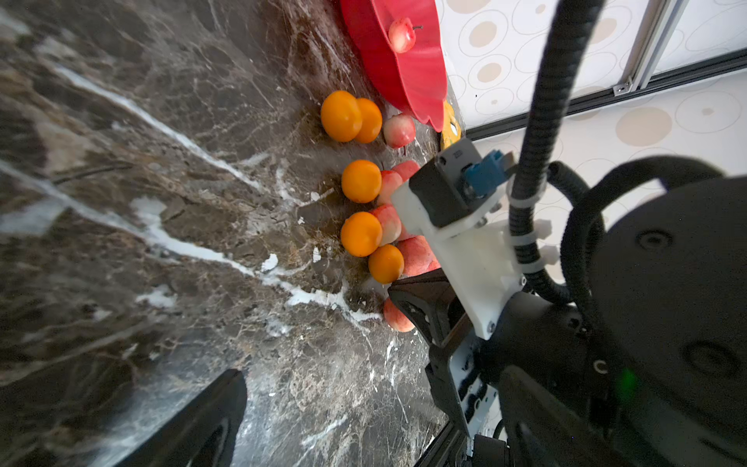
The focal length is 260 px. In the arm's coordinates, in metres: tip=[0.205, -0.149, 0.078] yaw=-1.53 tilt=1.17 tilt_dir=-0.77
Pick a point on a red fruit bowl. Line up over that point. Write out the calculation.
Red fruit bowl: at (398, 67)
Where the gripper would land: (244, 357)
Offset right in the picture: about 0.080 m
Offset up in the picture: about 0.201 m
Picture right, in the arm's axes = (cos(yaw), sin(yaw)) = (cos(-1.53), sin(-1.53)) = (0.041, -0.999)
Picture up, in the arm's axes = (-sin(yaw), cos(yaw)) = (0.999, 0.041)
Move = offset right * picture right + offset up * picture up = 0.080 * (0.041, -0.999) + 0.201 * (0.999, 0.041) = (0.204, -0.072) m
Goal = tip + move = (0.205, -0.149) + (0.204, -0.072) = (0.409, -0.221) m
Distance to move = sqrt(0.204^2 + (-0.072)^2) = 0.216 m
Lined up already (within 0.02 m)? 0.216 >= 0.02, so no
